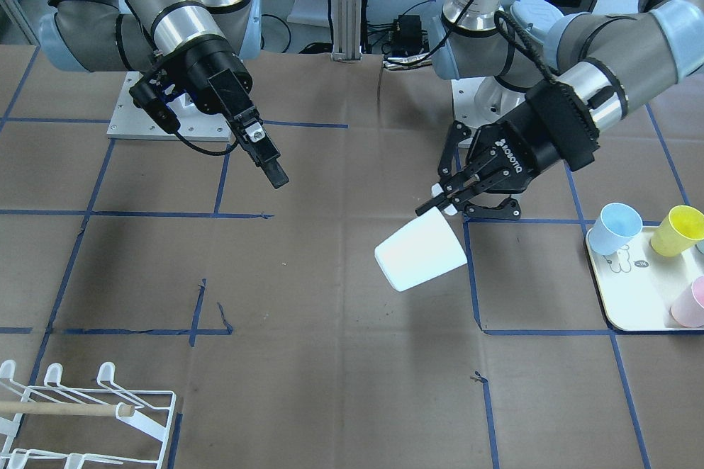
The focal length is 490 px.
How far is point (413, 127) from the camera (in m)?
1.10
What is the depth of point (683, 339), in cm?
87.6
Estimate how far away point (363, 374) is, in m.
0.82
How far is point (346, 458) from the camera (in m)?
0.75
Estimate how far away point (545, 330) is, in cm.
87.5
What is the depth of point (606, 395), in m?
0.82
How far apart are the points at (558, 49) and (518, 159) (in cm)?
17.6
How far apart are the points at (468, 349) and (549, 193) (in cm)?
39.9
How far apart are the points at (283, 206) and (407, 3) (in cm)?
184.5
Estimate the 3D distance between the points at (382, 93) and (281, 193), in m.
0.35
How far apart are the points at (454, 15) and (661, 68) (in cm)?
49.6
